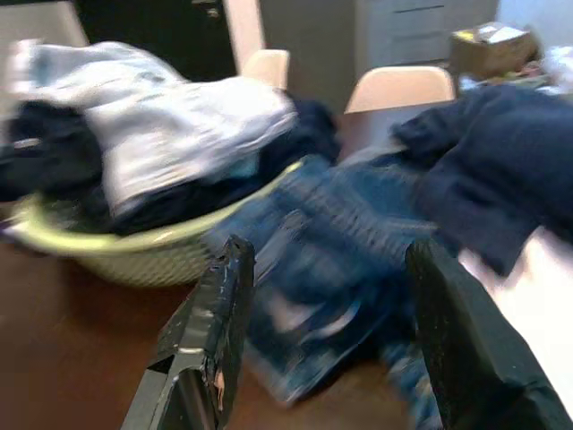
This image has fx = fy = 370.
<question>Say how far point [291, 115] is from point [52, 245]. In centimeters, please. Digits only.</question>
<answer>20.3</answer>
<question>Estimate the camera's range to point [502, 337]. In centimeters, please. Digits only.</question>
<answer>6.7</answer>
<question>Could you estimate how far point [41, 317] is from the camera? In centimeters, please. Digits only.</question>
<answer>34.7</answer>
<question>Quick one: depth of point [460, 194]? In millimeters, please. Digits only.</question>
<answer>245</answer>
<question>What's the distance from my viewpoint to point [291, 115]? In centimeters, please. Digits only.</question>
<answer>28.2</answer>
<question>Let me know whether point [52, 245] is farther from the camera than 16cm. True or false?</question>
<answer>True.</answer>
